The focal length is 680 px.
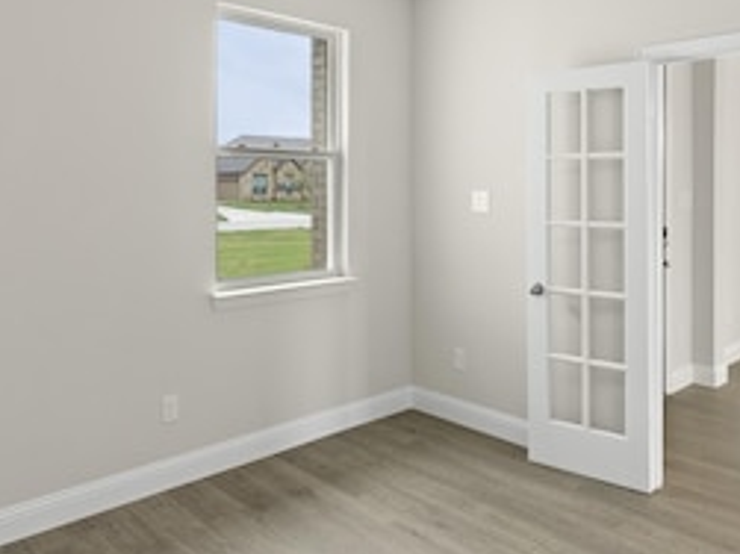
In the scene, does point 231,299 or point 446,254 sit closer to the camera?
point 231,299

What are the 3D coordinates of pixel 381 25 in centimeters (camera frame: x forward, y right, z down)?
(404, 7, -157)

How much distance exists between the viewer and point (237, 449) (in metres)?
3.61

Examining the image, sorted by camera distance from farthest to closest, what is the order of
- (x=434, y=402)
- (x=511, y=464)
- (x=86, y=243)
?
(x=434, y=402) > (x=511, y=464) > (x=86, y=243)

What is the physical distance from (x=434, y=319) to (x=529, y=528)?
5.13ft

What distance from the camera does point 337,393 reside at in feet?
13.4

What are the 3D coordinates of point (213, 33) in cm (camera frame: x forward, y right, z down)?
(326, -78, -123)

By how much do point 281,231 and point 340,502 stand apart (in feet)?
4.87

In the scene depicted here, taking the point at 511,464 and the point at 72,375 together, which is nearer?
the point at 72,375

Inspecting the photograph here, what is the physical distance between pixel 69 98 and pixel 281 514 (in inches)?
79.6

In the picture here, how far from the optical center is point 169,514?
3.14 metres

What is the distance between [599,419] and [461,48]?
221cm

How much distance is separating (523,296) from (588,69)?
4.23 ft

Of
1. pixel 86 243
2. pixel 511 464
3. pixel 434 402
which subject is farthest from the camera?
pixel 434 402

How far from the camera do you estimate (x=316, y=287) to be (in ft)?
12.7

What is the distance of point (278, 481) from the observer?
3.46 metres

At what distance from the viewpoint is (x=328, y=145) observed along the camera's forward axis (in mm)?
3977

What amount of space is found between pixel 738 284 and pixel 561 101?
3.11 metres

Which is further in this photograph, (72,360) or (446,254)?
(446,254)

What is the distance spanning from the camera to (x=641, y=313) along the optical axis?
327 centimetres

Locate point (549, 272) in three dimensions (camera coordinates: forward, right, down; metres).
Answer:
(3.61, 0.94, -0.05)

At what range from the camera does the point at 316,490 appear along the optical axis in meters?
3.37

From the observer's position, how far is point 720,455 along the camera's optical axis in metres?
3.80
